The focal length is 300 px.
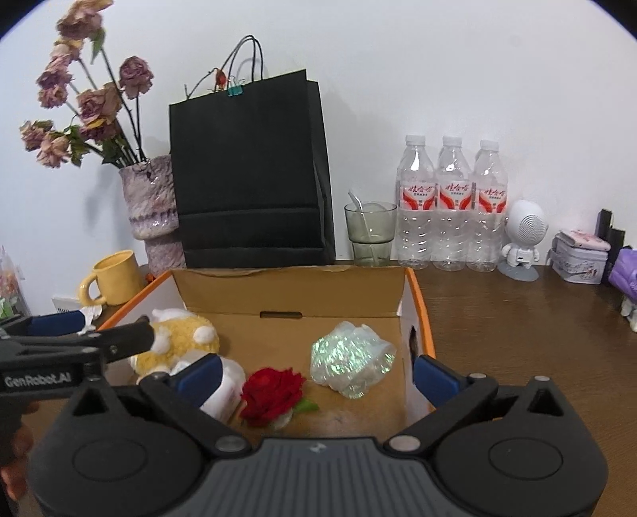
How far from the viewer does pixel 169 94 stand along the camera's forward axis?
46.3 centimetres

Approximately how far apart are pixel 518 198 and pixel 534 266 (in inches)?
5.48

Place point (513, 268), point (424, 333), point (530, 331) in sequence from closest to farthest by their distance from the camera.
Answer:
point (424, 333), point (530, 331), point (513, 268)

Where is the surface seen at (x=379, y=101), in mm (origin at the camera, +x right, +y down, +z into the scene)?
(101, -309, 418)

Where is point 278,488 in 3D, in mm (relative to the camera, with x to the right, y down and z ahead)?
(-7, 36, 43)

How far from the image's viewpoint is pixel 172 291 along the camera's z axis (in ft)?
1.284

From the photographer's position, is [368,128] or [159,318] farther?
[368,128]

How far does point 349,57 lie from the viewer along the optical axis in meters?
0.387

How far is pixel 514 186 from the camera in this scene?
0.427 meters

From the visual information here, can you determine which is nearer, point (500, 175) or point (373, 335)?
point (373, 335)

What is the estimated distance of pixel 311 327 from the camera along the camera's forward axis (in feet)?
1.207

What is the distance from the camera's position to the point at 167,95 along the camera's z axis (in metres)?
0.464

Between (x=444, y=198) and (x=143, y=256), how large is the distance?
2.274ft

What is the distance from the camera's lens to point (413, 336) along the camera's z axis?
10.77 inches

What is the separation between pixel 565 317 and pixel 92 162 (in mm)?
1074

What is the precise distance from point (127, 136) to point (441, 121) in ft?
1.979

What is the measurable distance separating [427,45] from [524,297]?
17.41 inches

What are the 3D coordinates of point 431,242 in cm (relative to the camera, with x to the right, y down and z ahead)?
(18.6, -7.3, 46.5)

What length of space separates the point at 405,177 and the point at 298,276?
233 mm

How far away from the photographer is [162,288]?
1.213 feet

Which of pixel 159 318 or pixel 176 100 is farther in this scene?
pixel 176 100

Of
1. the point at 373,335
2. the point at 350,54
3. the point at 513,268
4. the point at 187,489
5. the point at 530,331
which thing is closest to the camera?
the point at 187,489

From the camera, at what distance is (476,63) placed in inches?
13.37
